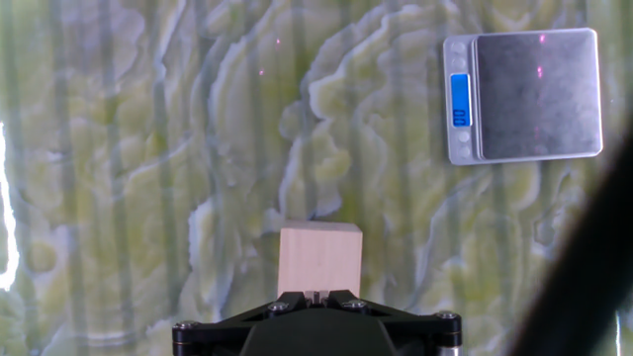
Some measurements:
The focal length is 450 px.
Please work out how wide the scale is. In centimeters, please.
About 12.5 cm, judging by the image.
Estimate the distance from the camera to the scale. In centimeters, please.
Approximately 36.6 cm.
